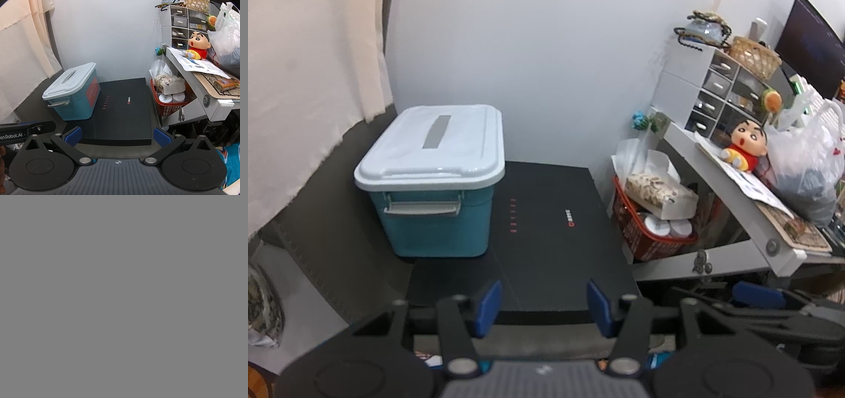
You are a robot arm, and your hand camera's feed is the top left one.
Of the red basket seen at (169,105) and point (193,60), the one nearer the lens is point (193,60).
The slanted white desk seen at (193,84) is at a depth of 195 millimetres.
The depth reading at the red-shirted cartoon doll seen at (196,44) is 223 millimetres.
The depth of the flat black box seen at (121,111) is 455 millimetres.
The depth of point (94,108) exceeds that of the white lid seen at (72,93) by 155 millimetres.
